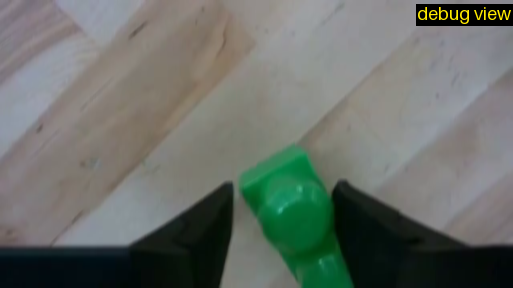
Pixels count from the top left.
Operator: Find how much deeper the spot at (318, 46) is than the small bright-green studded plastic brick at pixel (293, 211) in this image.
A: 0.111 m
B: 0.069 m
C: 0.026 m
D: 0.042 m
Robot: C
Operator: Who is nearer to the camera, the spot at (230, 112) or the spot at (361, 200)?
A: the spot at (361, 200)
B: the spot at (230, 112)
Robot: A
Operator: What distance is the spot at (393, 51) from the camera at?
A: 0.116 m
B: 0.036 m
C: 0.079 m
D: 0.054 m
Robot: A
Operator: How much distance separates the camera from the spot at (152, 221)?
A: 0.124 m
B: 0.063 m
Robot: A
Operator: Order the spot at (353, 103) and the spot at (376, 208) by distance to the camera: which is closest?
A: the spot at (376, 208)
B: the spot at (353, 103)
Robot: A
